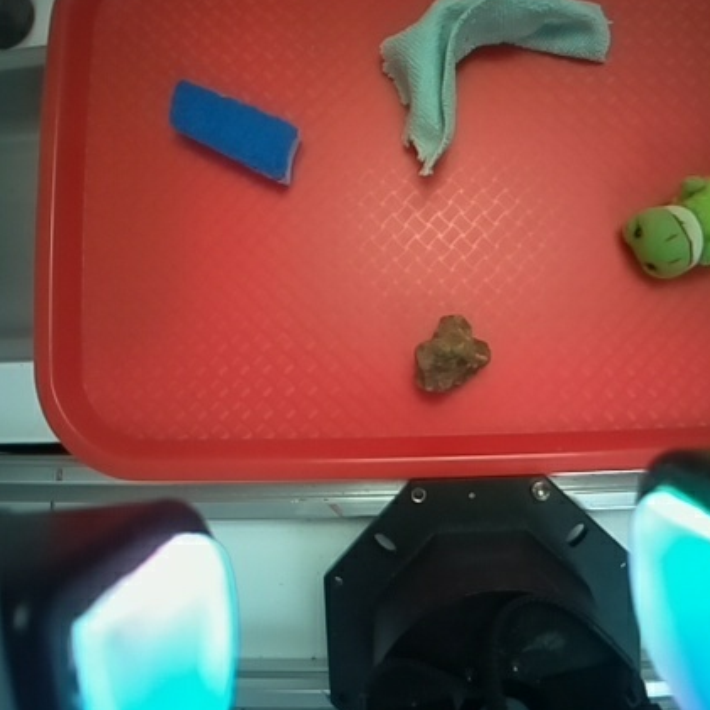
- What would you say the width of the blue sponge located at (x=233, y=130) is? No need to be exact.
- 0.03 m, roughly.
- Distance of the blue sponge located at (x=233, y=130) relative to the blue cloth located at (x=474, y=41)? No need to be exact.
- Close to 0.13 m.
